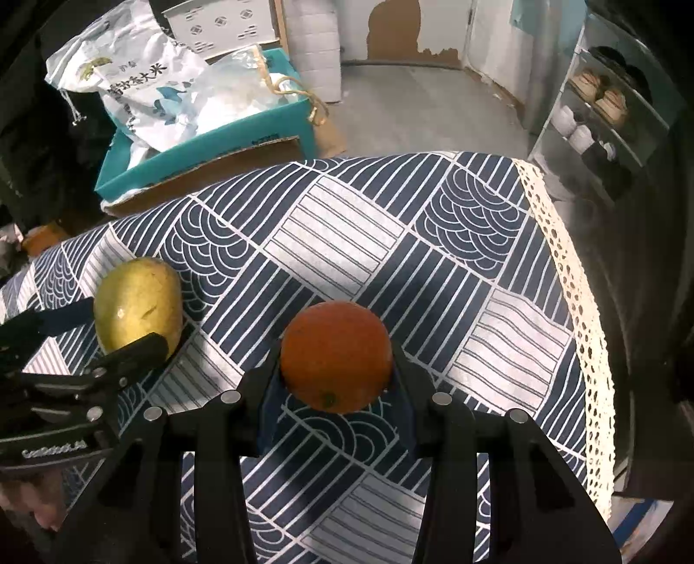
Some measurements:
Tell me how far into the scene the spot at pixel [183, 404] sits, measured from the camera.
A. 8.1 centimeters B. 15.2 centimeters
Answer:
B. 15.2 centimeters
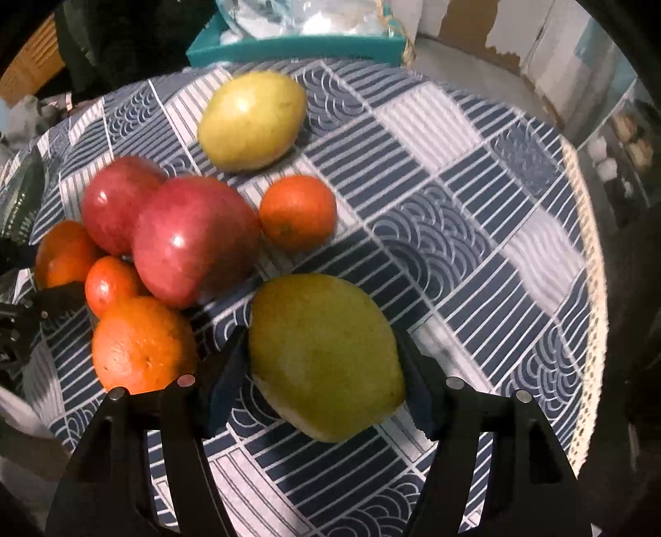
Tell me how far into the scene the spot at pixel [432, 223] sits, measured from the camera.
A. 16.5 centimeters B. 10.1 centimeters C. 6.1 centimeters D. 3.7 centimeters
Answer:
A. 16.5 centimeters
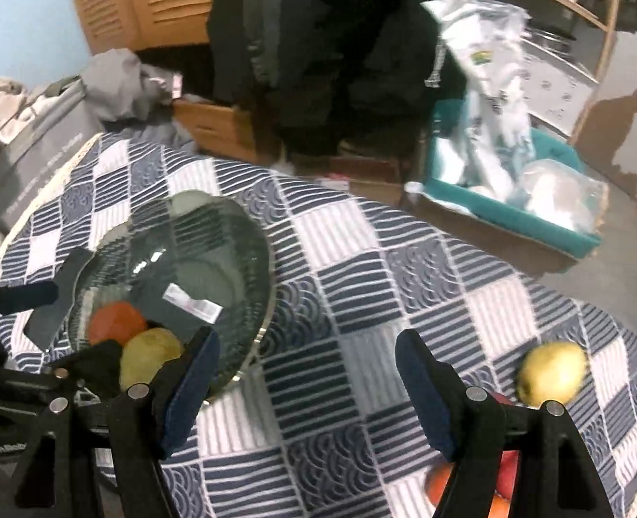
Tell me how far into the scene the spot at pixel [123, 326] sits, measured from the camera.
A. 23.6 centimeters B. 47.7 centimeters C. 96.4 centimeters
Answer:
A. 23.6 centimeters
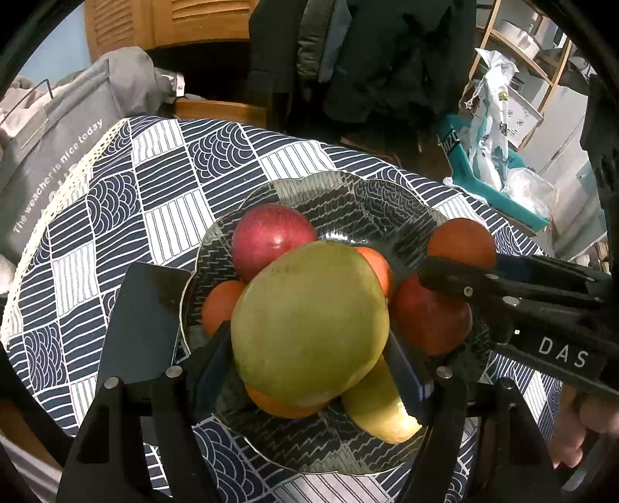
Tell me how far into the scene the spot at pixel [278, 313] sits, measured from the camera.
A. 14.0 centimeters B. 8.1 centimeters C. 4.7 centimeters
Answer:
B. 8.1 centimeters
